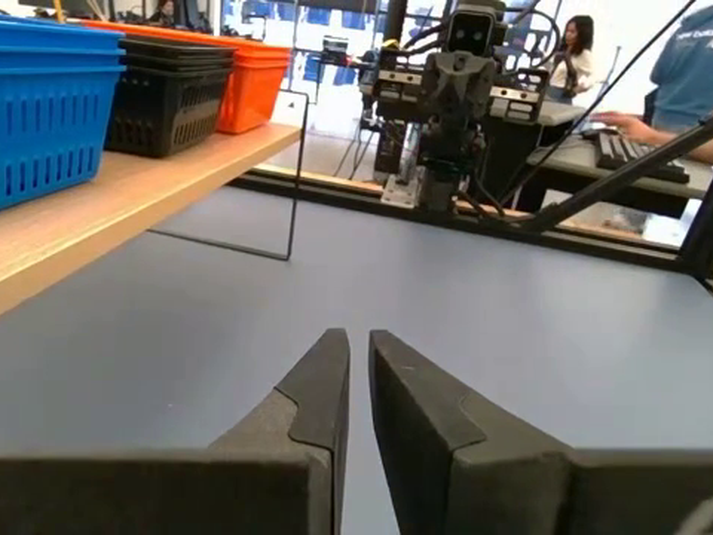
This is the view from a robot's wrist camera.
Tell me which way, left or right, the TCP should go for the red basket located at (263,60). left
How should the TCP move, along its own three axes, to reach the black basket located at (164,118) in cm? left by 9.8 cm, up by 4.4 cm, forward by 20.8 cm
To line the tool tip up with the red basket located at (263,60), do you move up or down in the image? up
How far ahead of your fingertips is the red basket located at (263,60), counting only the way the gripper faces in cm? 32.8 cm
